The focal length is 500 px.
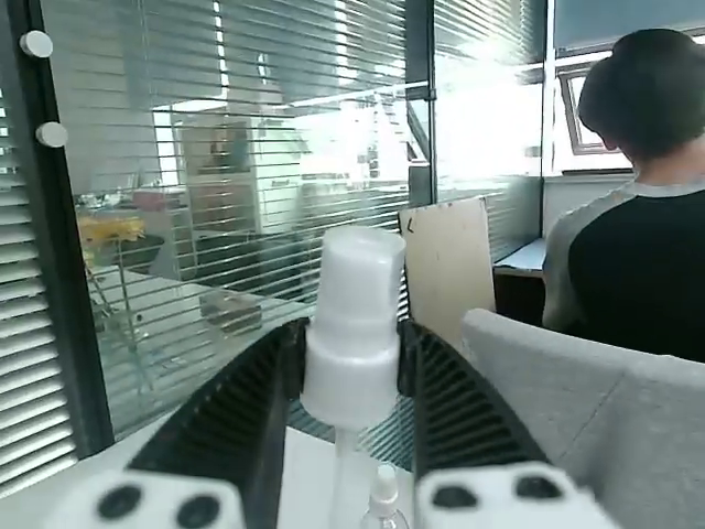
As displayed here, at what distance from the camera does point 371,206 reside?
1178 millimetres

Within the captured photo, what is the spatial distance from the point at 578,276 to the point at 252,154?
60.2cm

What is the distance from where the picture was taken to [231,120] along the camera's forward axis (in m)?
0.838

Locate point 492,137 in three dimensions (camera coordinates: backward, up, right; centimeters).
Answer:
(-165.1, 42.4, 43.1)

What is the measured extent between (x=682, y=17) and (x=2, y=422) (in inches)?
85.87

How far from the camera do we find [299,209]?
0.986 meters

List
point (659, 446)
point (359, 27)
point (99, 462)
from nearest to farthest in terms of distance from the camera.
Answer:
1. point (659, 446)
2. point (99, 462)
3. point (359, 27)

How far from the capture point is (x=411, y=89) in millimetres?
1258

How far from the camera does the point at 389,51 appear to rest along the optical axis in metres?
1.173

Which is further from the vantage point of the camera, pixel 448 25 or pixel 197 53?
pixel 448 25

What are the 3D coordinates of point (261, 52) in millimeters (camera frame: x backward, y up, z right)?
(-875, 373, -178)

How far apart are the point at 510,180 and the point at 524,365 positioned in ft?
4.470

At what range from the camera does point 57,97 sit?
60.6 centimetres

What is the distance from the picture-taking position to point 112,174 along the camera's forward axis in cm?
67.4

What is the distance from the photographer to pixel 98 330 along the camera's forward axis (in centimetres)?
68.4

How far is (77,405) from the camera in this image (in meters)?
0.653

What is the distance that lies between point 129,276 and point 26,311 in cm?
14.3

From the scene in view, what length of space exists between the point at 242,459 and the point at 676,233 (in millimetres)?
827

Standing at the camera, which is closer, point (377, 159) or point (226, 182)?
point (226, 182)

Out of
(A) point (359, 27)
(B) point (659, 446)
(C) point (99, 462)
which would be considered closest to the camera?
(B) point (659, 446)

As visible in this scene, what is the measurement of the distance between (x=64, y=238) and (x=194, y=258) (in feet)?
0.689

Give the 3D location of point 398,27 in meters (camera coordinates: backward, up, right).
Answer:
(-1.191, 0.568, 0.084)

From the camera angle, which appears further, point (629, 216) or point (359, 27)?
point (359, 27)
